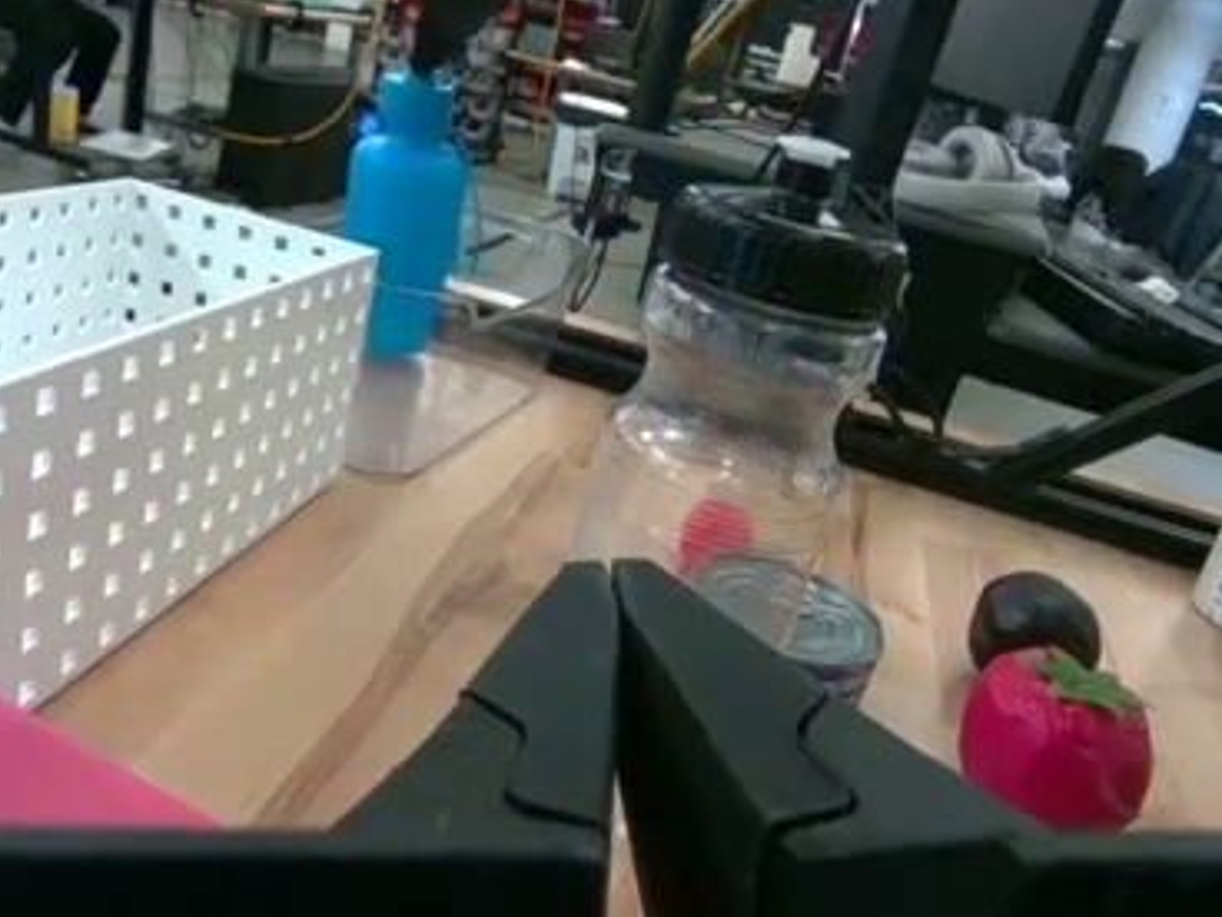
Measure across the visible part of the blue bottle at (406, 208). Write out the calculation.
Actual size ≈ 18.7 cm
Edges: (406, 64), (406, 360)
Size in pixels = 360 − 64 = 296 px
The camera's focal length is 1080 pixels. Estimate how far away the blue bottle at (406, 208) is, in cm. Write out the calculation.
Depth = focal length × actual size / size in pixels = 1080 × 18.7 / 296 = 68.2 cm
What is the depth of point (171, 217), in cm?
53.7
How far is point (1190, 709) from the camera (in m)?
0.52
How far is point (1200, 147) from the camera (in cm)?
450.0
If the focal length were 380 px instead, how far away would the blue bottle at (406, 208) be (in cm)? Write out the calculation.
Depth = focal length × actual size / size in pixels = 380 × 18.7 / 296 = 24.0 cm
